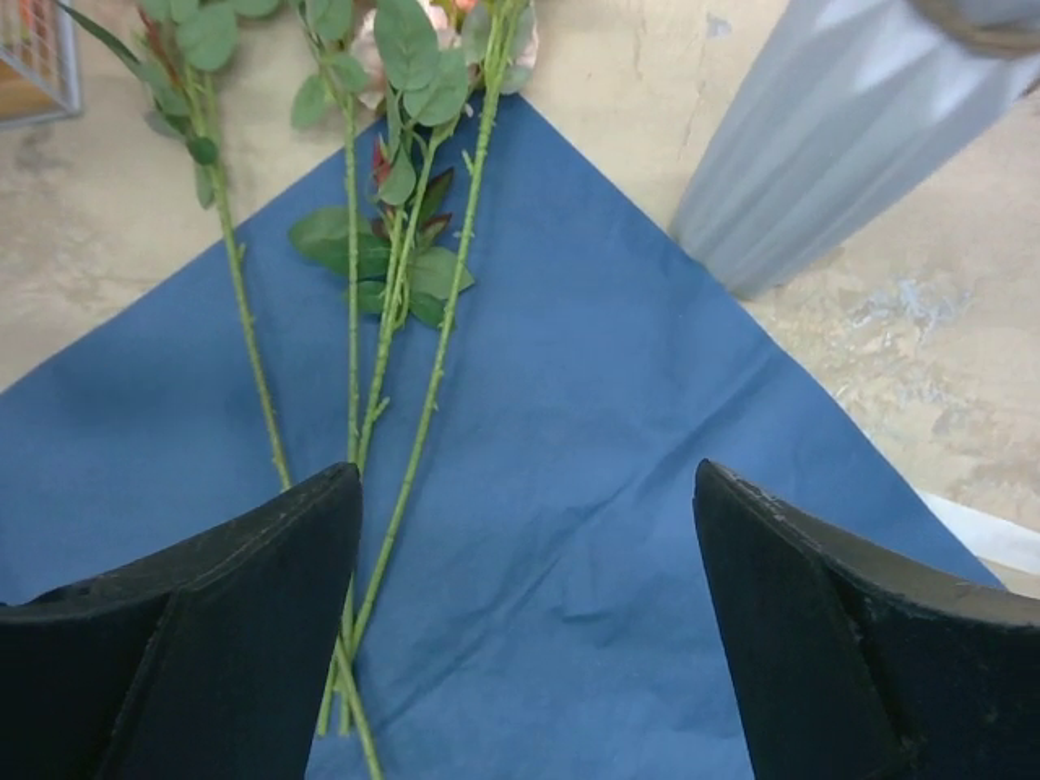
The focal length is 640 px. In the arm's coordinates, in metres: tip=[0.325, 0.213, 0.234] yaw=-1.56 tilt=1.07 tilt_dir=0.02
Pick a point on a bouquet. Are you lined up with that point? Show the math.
Bouquet: at (416, 60)
Going straight down, the gripper lands at: (537, 503)
Error right in the image ≈ -0.063 m
Error up in the image ≈ 0.228 m
Image right, in the arm's axes = (cos(yaw), sin(yaw)) = (cos(-1.56), sin(-1.56)) = (0.011, -1.000)
Image up, in the arm's axes = (-sin(yaw), cos(yaw)) = (1.000, 0.011)
Move = error right × image right + error up × image up = -0.063 × (0.011, -1.000) + 0.228 × (1.000, 0.011) = (0.227, 0.066) m
Target = tip + move = (0.325, 0.213) + (0.227, 0.066) = (0.552, 0.279) m
Length of the move = √(0.227² + 0.066²) = 0.236 m
Lined up (within 0.02 m)? 0.236 ≥ 0.02, so no
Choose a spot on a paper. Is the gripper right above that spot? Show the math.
Paper: at (543, 645)
Going straight down, the gripper lands at: (537, 503)
Error right in the image ≈ 0.003 m
Error up in the image ≈ -0.078 m
Image right, in the arm's axes = (cos(yaw), sin(yaw)) = (cos(-1.56), sin(-1.56)) = (0.011, -1.000)
Image up, in the arm's axes = (-sin(yaw), cos(yaw)) = (1.000, 0.011)
Move = error right × image right + error up × image up = 0.003 × (0.011, -1.000) + (-0.078) × (1.000, 0.011) = (-0.078, -0.004) m
Target = tip + move = (0.325, 0.213) + (-0.078, -0.004) = (0.247, 0.209) m
Length of the move = √((-0.078)² + (-0.004)²) = 0.078 m
Lined up (within 0.02 m)? 0.078 ≥ 0.02, so no
